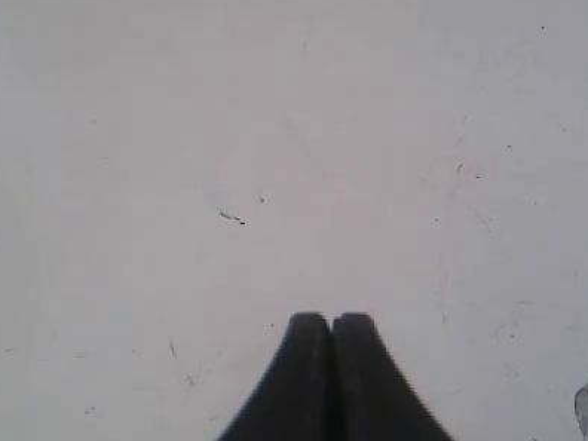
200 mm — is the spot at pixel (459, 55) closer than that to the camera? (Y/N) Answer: N
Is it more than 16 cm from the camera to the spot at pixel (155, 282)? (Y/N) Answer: Y
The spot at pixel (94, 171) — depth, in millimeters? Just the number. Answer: 348
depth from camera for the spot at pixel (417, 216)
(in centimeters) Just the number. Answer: 31.2
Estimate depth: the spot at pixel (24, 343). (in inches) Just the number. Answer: 10.9
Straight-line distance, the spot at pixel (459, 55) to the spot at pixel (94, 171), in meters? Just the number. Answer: 0.208
